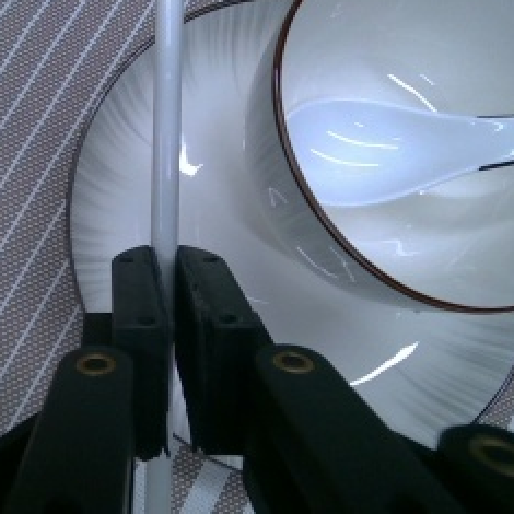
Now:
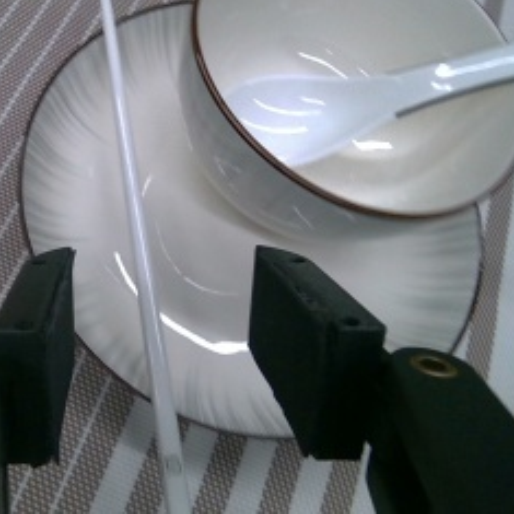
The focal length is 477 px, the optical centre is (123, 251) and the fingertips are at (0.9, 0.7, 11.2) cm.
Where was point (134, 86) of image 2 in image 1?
[194, 86]
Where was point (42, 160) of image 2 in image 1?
[91, 177]
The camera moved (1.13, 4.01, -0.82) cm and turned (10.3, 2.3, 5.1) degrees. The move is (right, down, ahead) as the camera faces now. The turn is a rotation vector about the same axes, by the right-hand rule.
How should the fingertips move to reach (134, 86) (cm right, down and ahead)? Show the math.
Same point in image 1: (194, 86)
Lens distortion: small
With the camera's turn undone = (194, 86) rotated by (-10.3, -2.3, -5.1) degrees = (161, 173)
Disparity in y = 173 - 86 = 87 px
Pixels from centre = 173 - 251 = -78 px
Depth = (focal length · move down - pixels from centre · move ahead) / disparity = (477 · 4.01 - (-78) · (-0.82)) / 87 = (1912.77 - 63.96) / 87 = 1848.81 / 87 = 21.3 cm
Right of the camera = (x - centre x) · depth / focal length = (134 - 123) · 21.3 / 477 = 0.5 cm
Down from the camera = (y - centre y) · depth / focal length = (86 - 251) · 21.3 / 477 = -7.4 cm
Offset = (right, down, depth) - fingertips = (0.5, -7.4, 21.3) - (0.9, 0.7, 11.2) = (-0.4, -8.1, 10.1) cm
Between the fingers? no
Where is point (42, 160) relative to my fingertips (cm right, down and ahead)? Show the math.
Same point in image 1: (91, 177)
Lens distortion: small
With the camera's turn undone = (91, 177) rotated by (-10.3, -2.3, -5.1) degrees = (70, 267)
Disparity in y = 267 - 160 = 107 px
Pixels from centre = 267 - 251 = 16 px
Depth = (focal length · move down - pixels from centre · move ahead) / disparity = (477 · 4.01 - 16 · (-0.82)) / 107 = (1912.77 - (-13.12)) / 107 = 1925.89 / 107 = 18.0 cm
Right of the camera = (x - centre x) · depth / focal length = (42 - 123) · 18.0 / 477 = -3.1 cm
Down from the camera = (y - centre y) · depth / focal length = (160 - 251) · 18.0 / 477 = -3.4 cm
Offset = (right, down, depth) - fingertips = (-3.1, -3.4, 18.0) - (0.9, 0.7, 11.2) = (-4.0, -4.1, 6.8) cm
Between the fingers? no
